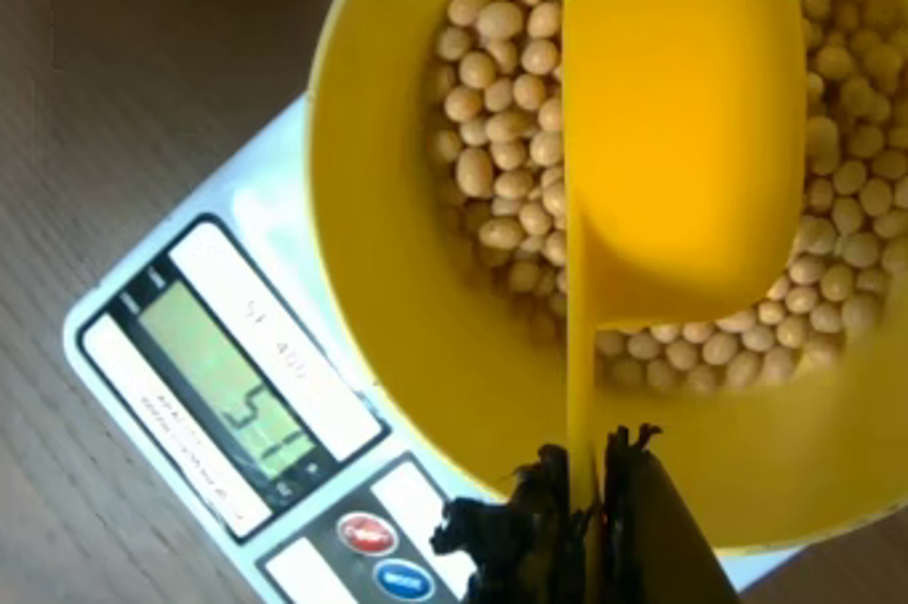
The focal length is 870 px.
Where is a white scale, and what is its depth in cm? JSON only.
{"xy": [211, 355], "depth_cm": 20.8}
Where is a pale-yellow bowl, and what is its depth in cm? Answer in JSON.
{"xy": [802, 456], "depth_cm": 14.7}
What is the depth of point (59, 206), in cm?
22.5
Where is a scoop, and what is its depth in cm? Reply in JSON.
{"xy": [685, 49], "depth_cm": 10.1}
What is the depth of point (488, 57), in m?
0.155
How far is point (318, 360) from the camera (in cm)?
20.3
